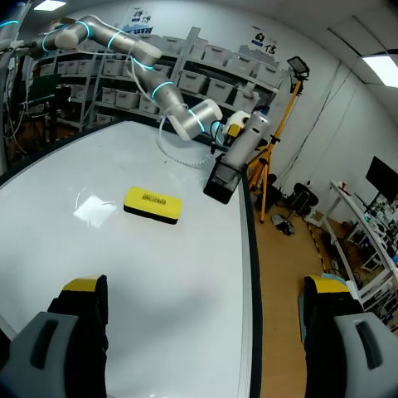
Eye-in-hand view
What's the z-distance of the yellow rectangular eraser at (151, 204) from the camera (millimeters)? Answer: 317mm
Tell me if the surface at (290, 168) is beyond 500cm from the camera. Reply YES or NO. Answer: NO
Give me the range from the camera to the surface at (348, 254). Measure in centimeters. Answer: 173.2cm
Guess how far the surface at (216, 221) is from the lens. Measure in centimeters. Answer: 37.9cm
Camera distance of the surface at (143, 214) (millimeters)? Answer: 322mm
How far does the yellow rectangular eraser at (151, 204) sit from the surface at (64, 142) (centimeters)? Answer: 42.9cm
